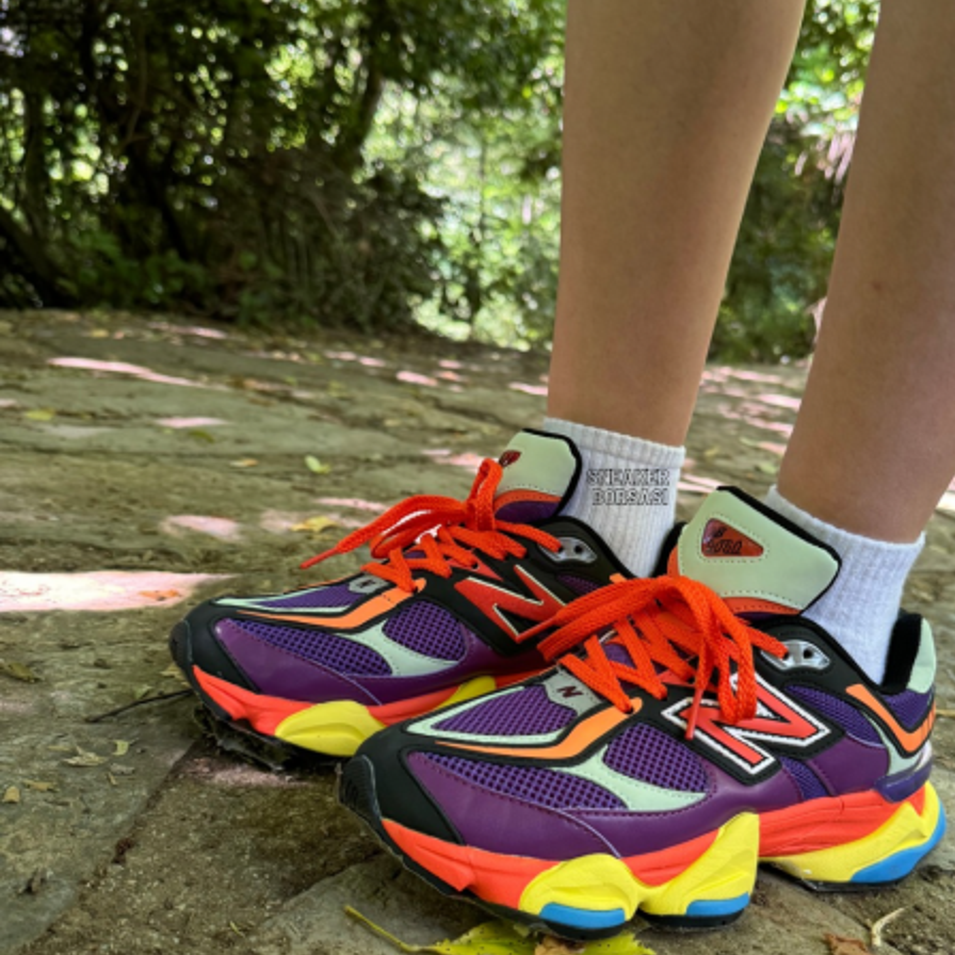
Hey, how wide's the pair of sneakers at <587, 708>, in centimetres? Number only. 22.4
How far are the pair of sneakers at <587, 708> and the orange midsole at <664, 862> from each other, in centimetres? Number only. 7.9
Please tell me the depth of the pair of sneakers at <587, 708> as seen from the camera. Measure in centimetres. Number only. 74.1
